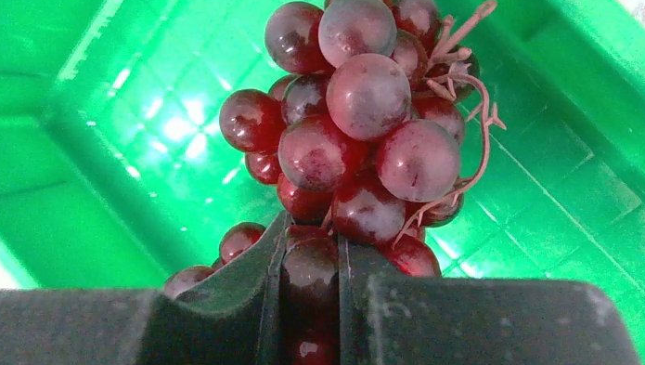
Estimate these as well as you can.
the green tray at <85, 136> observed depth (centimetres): 24.1
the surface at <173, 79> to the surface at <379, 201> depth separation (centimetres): 11.6
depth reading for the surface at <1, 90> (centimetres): 22.0
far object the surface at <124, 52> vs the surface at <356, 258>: surface at <124, 52>
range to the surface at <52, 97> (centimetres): 24.4
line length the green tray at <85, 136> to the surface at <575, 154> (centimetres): 25.9
